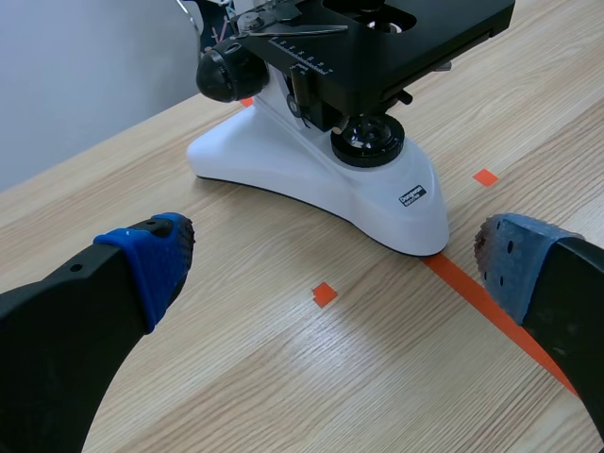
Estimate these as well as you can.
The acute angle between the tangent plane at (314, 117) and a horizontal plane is 87°.
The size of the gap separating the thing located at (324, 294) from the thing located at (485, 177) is 7.8 inches.
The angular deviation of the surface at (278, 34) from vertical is 83°.
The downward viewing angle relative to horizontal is 52°.
